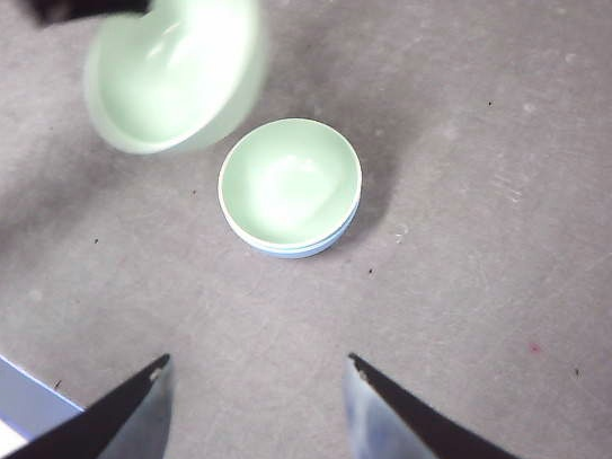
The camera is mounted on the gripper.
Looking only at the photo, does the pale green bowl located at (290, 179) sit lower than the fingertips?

no

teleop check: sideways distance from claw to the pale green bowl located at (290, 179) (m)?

right 0.033 m

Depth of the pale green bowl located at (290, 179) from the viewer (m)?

0.545 m

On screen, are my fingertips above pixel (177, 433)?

yes

